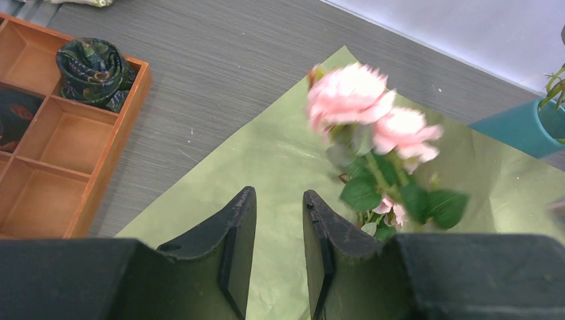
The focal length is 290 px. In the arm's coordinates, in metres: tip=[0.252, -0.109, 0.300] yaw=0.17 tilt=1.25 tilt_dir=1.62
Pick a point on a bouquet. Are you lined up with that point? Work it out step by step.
Bouquet: at (377, 133)
Where the gripper would land, going straight down: (215, 242)
Offset right in the picture ~ 0.091 m
Offset up in the picture ~ 0.063 m
Picture right, in the arm's axes = (cos(yaw), sin(yaw)) = (cos(0.17), sin(0.17)) = (0.986, 0.169)
Picture up, in the arm's axes = (-sin(yaw), cos(yaw)) = (-0.169, 0.986)
Move = offset right * picture right + offset up * picture up = 0.091 * (0.986, 0.169) + 0.063 * (-0.169, 0.986) = (0.079, 0.077) m
New position = tip + move = (0.252, -0.109) + (0.079, 0.077) = (0.331, -0.032) m
Length of the move = sqrt(0.079**2 + 0.077**2) = 0.110 m
Lined up (within 0.02 m)? 0.110 >= 0.02, so no
